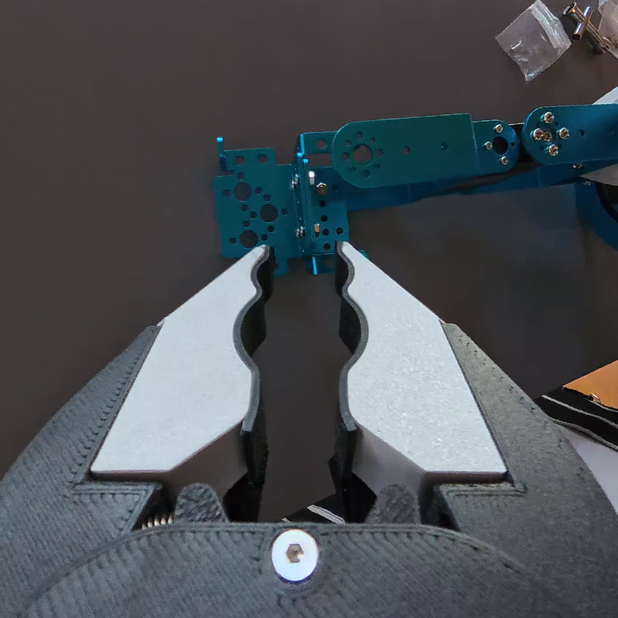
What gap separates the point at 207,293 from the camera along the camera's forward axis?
0.348ft

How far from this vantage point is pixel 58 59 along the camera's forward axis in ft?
0.485

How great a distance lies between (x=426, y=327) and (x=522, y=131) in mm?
124

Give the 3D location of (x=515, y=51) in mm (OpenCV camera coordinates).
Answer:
(140, -176, 254)

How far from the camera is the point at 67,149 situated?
150 mm

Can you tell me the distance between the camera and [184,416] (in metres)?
0.074

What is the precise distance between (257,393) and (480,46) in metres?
0.278

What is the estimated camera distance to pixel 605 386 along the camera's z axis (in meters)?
2.024

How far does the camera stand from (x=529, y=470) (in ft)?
0.215

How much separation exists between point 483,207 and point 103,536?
0.828ft

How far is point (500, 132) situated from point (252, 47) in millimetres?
122

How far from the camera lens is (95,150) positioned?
154mm

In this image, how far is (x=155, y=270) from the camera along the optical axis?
0.165 metres

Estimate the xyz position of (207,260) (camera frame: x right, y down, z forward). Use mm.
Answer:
(-46, -23, 173)

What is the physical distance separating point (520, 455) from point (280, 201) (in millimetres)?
140

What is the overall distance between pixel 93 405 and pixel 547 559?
7.8cm

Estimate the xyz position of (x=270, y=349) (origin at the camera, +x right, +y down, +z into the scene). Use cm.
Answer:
(-1.9, 1.8, 18.6)

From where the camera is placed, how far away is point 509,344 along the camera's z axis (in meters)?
0.252

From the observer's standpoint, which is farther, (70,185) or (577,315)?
(577,315)
